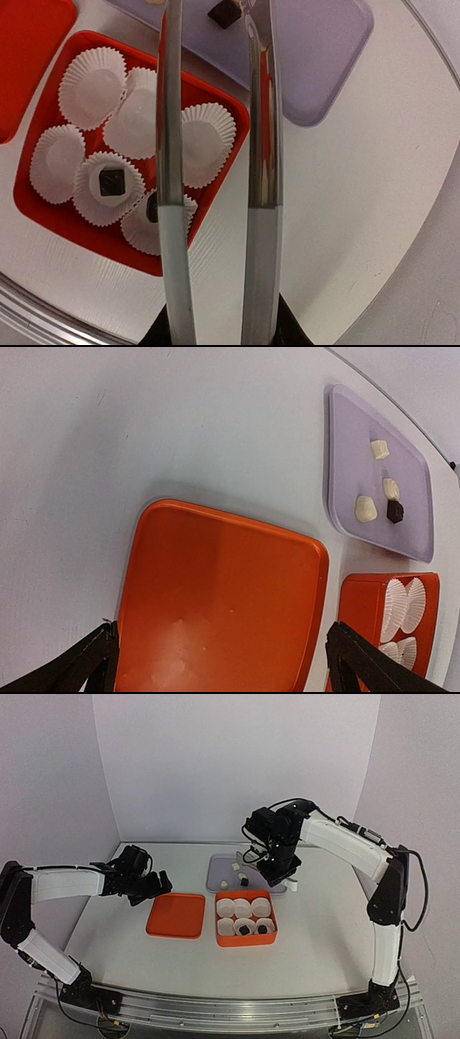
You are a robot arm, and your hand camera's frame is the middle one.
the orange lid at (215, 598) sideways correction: Left by 0.6 centimetres
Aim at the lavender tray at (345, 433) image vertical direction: Up
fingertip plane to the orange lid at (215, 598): 8.3 centimetres
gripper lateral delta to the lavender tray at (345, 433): Right by 16.3 centimetres
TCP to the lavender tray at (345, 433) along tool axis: 24.5 centimetres
